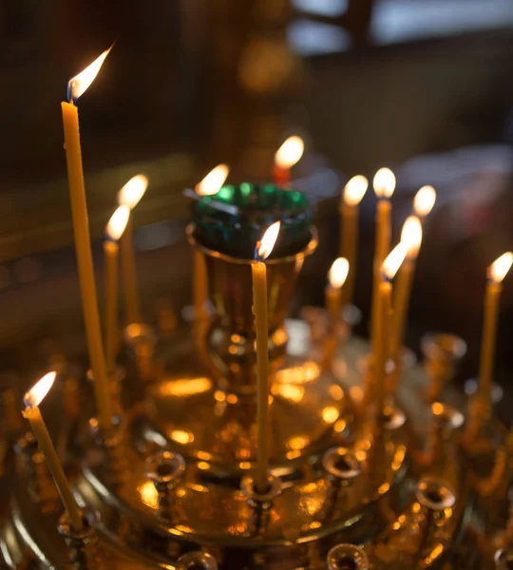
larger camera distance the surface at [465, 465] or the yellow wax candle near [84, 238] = surface at [465, 465]
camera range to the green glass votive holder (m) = 0.518
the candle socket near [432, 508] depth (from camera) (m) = 0.515
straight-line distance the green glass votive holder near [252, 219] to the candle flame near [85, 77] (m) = 0.116
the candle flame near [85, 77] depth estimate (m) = 0.471
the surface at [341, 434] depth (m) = 0.575
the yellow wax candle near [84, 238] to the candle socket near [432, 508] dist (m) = 0.238
